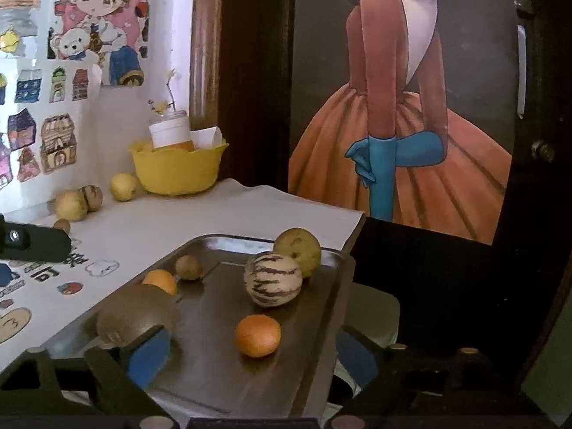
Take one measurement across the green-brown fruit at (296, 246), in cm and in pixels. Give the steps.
True span ~ 5.0 cm
Opposite edges: (281, 232), (318, 265)
Apparent span = sqrt((318 - 281)**2 + (265 - 232)**2) = 50 px
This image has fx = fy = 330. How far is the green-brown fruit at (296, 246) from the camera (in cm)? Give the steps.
Distance from the camera = focal length * true span / apparent span = 330 * 5.0 / 50 = 33.0 cm
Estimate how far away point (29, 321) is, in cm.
25.3
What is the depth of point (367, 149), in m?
0.761
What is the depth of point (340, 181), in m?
0.827
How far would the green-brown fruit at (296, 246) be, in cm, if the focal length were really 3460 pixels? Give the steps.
Distance from the camera = focal length * true span / apparent span = 3460 * 5.0 / 50 = 346.0 cm
